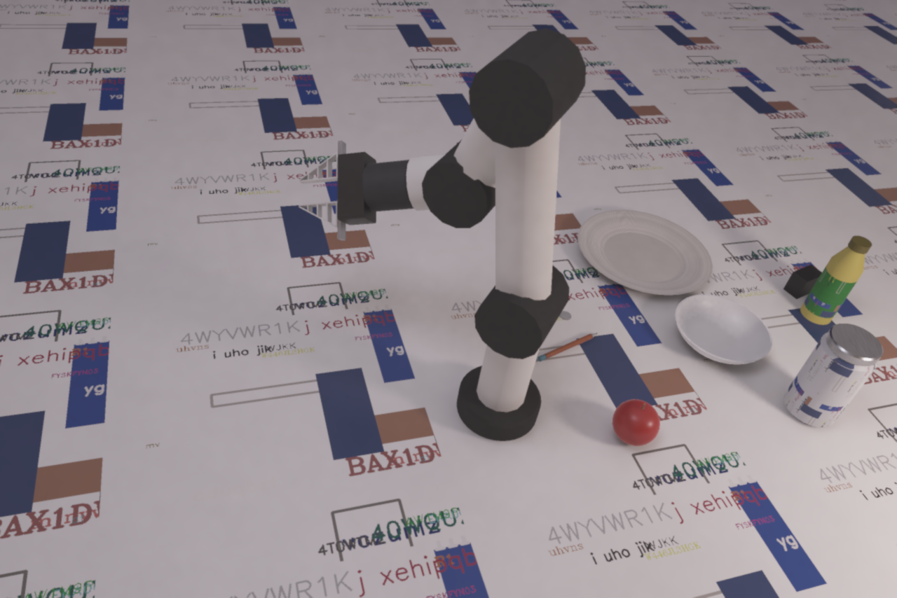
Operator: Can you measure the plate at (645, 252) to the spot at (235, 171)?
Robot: My estimate is 0.76 m.
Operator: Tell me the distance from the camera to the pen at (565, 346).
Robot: That's 1.07 m.
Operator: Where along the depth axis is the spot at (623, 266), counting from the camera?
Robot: Depth: 1.24 m.
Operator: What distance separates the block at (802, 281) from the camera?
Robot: Maybe 1.22 m.
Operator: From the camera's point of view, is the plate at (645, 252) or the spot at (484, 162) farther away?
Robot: The plate at (645, 252) is more distant.
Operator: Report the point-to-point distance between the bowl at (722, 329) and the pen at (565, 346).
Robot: That's roughly 0.28 m.
